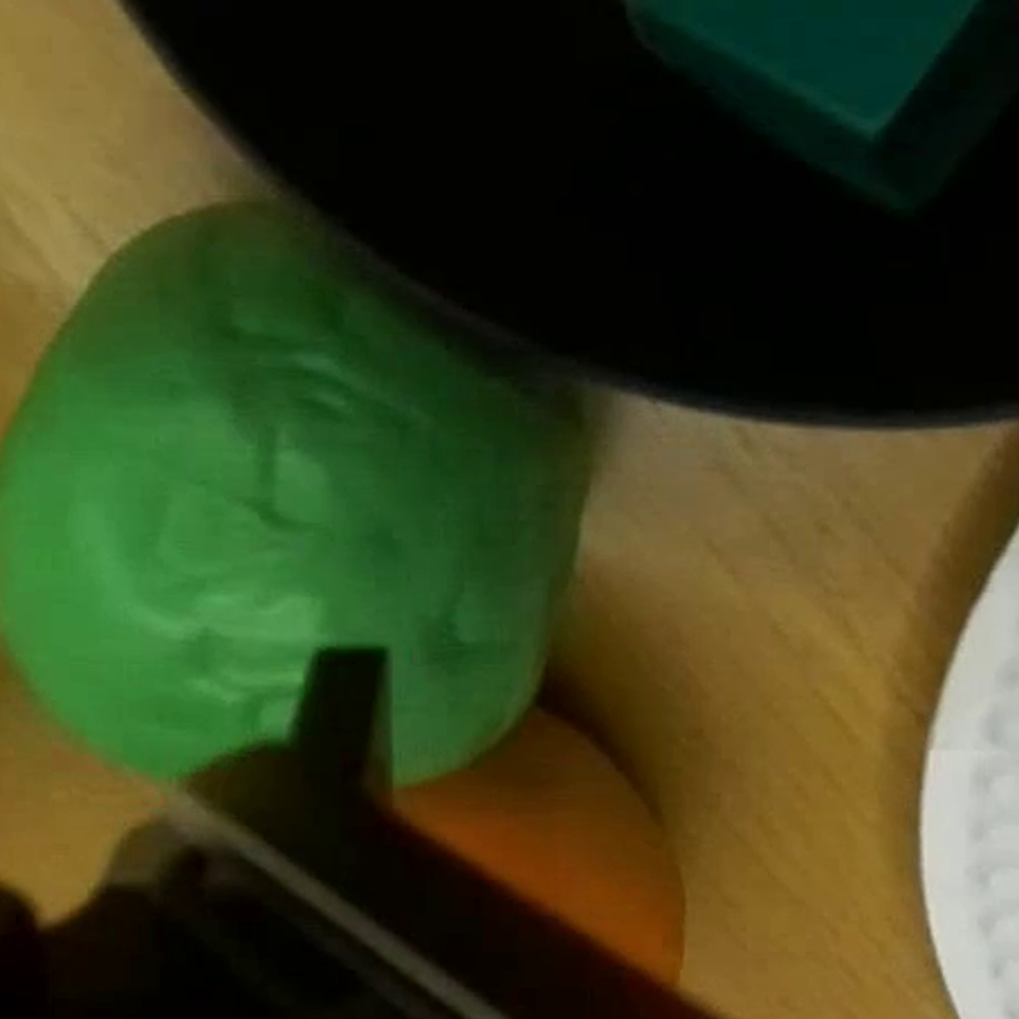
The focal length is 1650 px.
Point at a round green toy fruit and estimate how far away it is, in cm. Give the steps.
Pixel: (295, 481)
Edges: (38, 370), (524, 709)
Span in pixels = √((524 - 38)² + (709 - 370)²) = 593 px
True span ≈ 7.3 cm
Distance from the camera = focal length · true span / span in pixels = 1650 · 7.3 / 593 = 20.3 cm
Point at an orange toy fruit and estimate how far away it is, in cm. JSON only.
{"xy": [544, 818], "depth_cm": 25.0}
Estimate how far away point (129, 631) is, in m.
0.190
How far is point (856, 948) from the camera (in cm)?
28.6
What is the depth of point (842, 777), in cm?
27.1
